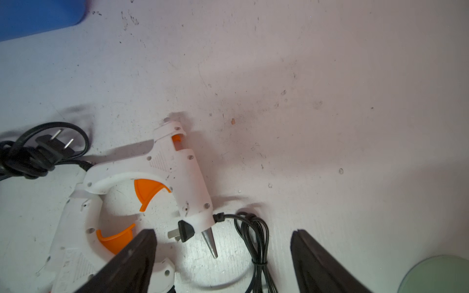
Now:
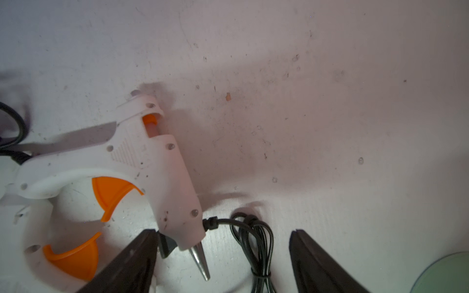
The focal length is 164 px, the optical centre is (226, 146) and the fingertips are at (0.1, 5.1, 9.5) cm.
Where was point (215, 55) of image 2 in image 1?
[223, 92]
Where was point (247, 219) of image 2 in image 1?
[247, 216]
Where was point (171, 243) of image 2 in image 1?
[189, 230]
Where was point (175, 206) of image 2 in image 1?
[193, 199]
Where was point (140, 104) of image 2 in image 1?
[170, 127]
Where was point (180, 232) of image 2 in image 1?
[196, 219]
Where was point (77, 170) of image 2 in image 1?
[126, 173]
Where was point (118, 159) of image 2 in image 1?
[154, 165]
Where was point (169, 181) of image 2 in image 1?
[189, 181]
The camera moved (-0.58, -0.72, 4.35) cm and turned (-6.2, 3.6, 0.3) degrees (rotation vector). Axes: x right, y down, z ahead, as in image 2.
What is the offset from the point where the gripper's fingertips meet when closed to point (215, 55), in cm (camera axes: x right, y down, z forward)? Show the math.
Match in image 1: (223, 92)
Lens distortion: small
Without the rotation = (223, 92) rotated by (6.2, -3.6, -0.3) degrees = (212, 71)
Shift in y = 71 − 55 = 16 px
Pixels from centre = 71 − 146 = -75 px
Depth = (focal length × move down − pixels from centre × move ahead) ÷ shift = (164 × (-0.72) − (-75) × 4.35) ÷ 16 = (-118.08 − (-326.25)) ÷ 16 = 208.17 ÷ 16 = 13.0 cm
Right of the camera ≈ -0.9 cm
Down from the camera ≈ -6.7 cm
From the fingertips = (right, down, depth) − fingertips = (-0.9, -6.7, 13.0) − (0.1, 5.1, 9.5) = (-1.0, -11.8, 3.5) cm
Between the fingers? no
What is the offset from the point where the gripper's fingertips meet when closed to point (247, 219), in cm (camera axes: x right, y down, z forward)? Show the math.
Match in image 1: (247, 216)
Lens distortion: small
Without the rotation = (247, 216) rotated by (6.2, -3.6, -0.3) degrees = (236, 195)
Shift in y = 195 − 219 = -24 px
Pixels from centre = 195 − 146 = 49 px
Depth = (focal length × move down − pixels from centre × move ahead) ÷ shift = (164 × (-0.72) − 49 × 4.35) ÷ (-24) = (-118.08 − 213.15) ÷ (-24) = -331.23 ÷ (-24) = 13.8 cm
Right of the camera ≈ 1.7 cm
Down from the camera ≈ 5.8 cm
From the fingertips = (right, down, depth) − fingertips = (1.7, 5.8, 13.8) − (0.1, 5.1, 9.5) = (1.6, 0.7, 4.3) cm
Between the fingers? no
